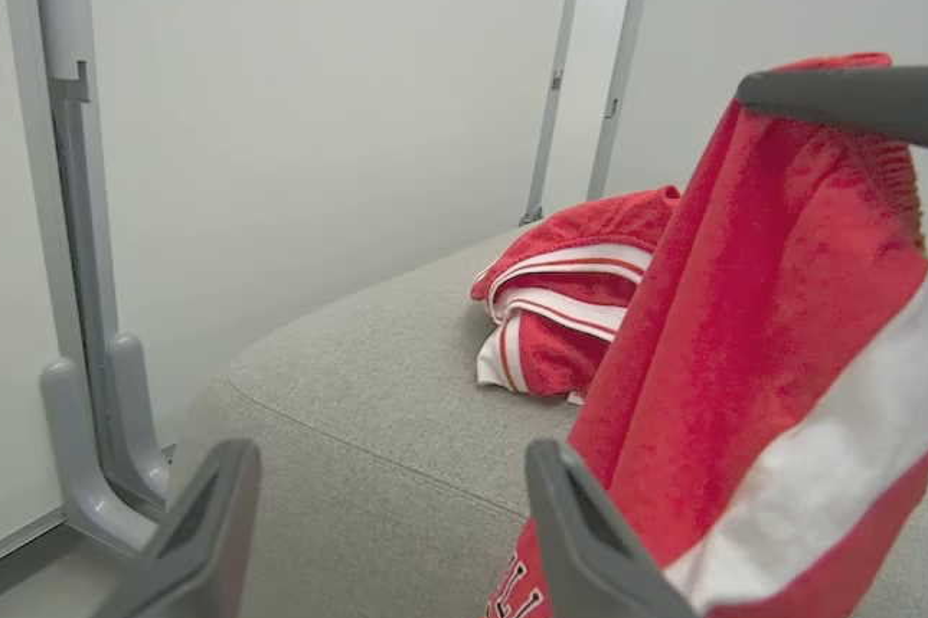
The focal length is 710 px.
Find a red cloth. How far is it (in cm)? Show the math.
Pixel: (559, 283)
Edges: (506, 386), (596, 200)
Apparent size = √((596 − 506)² + (386 − 200)²) = 207 px
Real size ≈ 12.0 cm
Distance = focal length × real size / apparent size = 710 × 12.0 / 207 = 41.2 cm
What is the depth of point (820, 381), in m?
0.18
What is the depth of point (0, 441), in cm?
63.9
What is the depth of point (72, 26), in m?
0.57
